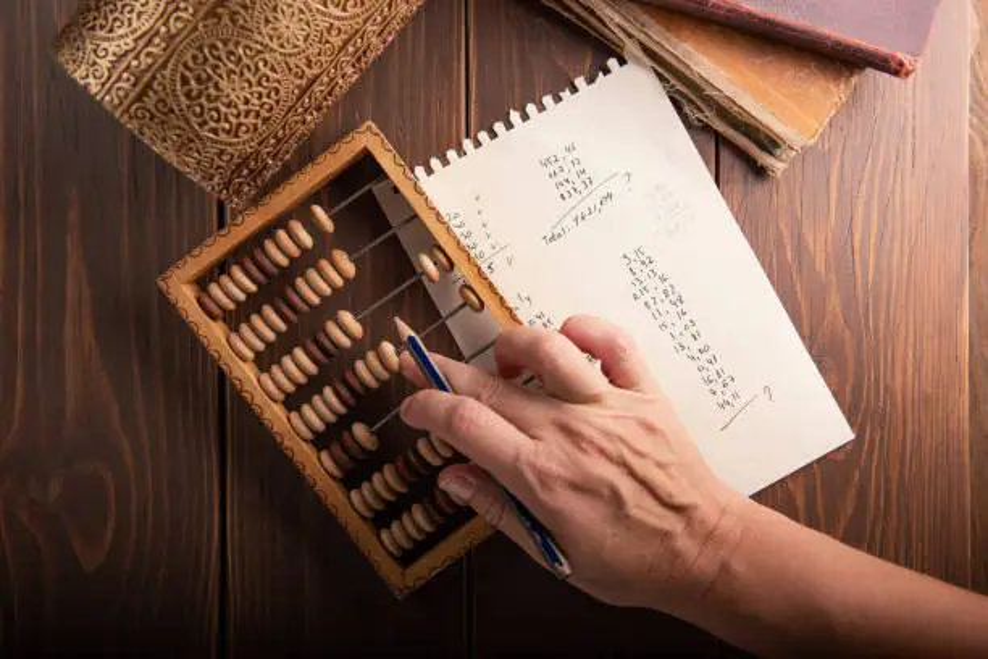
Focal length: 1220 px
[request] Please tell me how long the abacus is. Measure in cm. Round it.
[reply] ~18cm.
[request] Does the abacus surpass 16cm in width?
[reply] No.
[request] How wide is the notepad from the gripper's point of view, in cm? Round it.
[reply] ~13cm.
